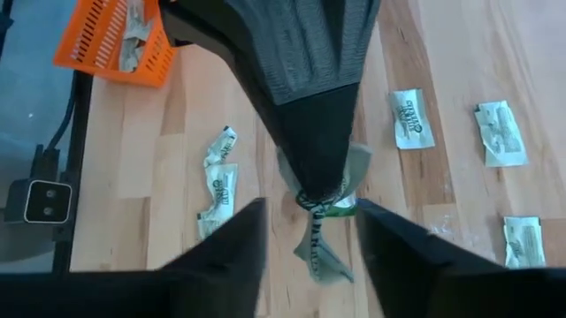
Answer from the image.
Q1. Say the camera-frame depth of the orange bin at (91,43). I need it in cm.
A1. approximately 34.0 centimeters

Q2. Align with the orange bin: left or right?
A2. left

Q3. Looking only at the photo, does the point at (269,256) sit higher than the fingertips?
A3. no

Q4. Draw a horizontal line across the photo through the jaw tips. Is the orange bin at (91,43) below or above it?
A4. above

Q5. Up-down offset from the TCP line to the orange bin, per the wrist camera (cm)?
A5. up 6.6 centimeters

